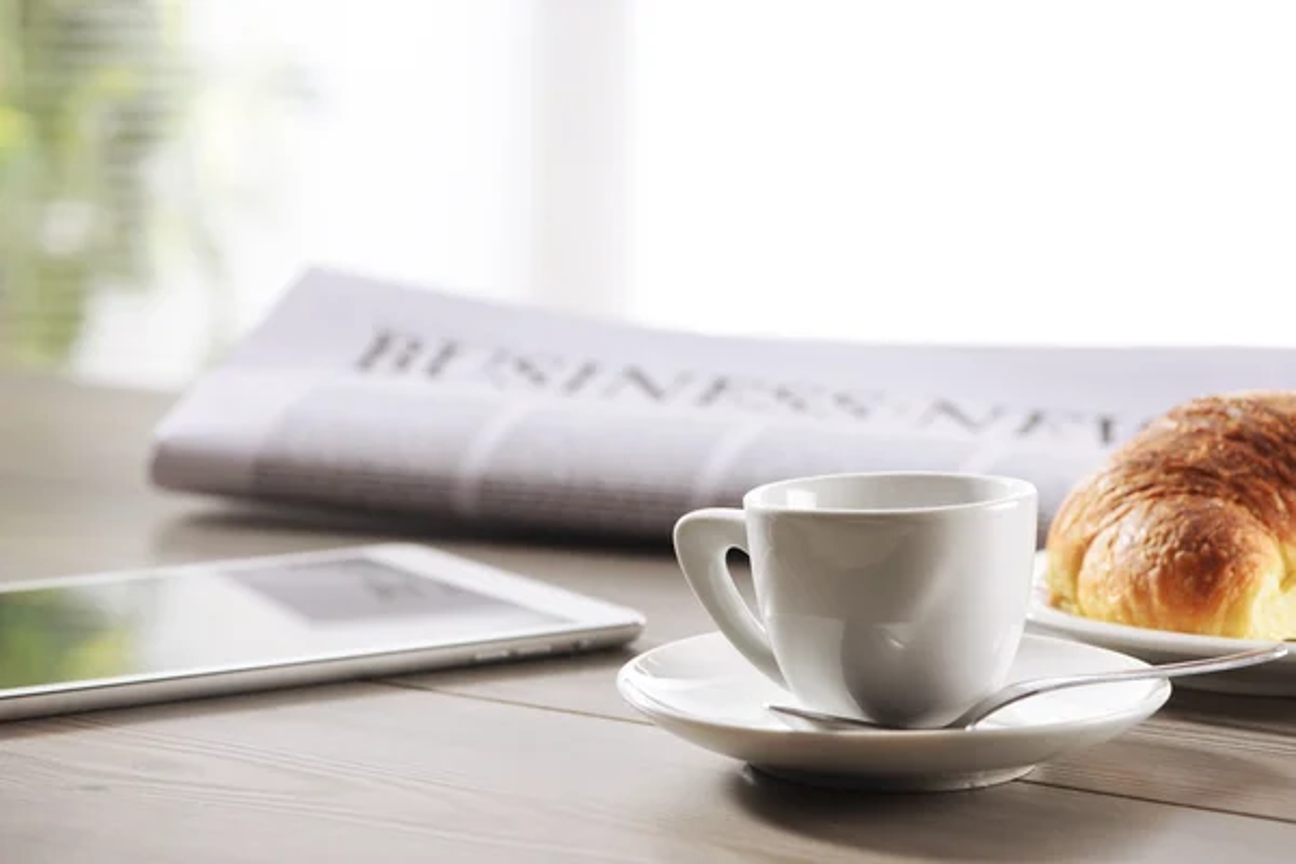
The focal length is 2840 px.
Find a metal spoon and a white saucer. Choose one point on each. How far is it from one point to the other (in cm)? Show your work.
Metal spoon: pixel (1050, 687), depth: about 62.7 cm
White saucer: pixel (886, 759), depth: about 60.4 cm
Difference in the image plane: about 4.0 cm
Depth difference = 62.7 - 60.4 = 2.3 cm
Distance = sqrt(difference in the image plane^2 + depth difference^2) = sqrt(4.0^2 + 2.3^2) = 4.6 cm
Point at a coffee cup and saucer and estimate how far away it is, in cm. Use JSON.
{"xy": [878, 638], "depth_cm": 62.6}
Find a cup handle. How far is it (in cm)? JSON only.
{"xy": [720, 582], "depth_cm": 67.1}
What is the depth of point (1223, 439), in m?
0.746
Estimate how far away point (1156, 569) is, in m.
0.723
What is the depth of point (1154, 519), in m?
0.730
